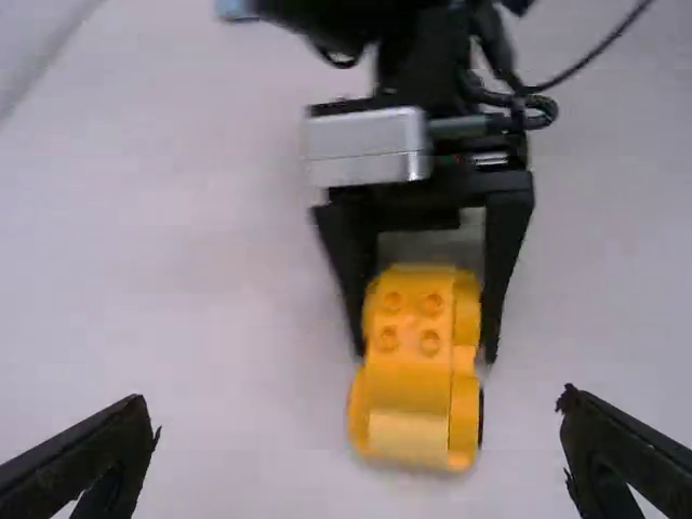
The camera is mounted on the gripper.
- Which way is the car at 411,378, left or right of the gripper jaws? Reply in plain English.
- To bring the tool in line with the car at 411,378, nudge it right.
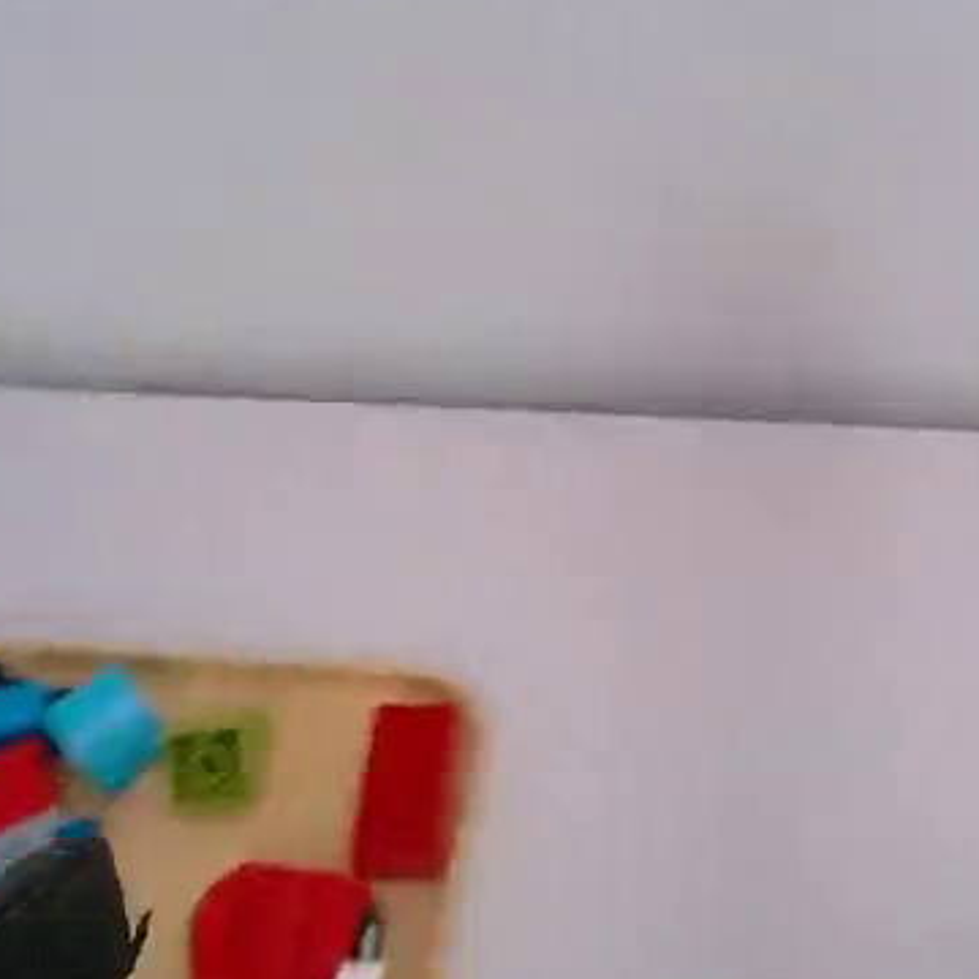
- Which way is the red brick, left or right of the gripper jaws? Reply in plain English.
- To bring the tool in line with the red brick, nudge it left.
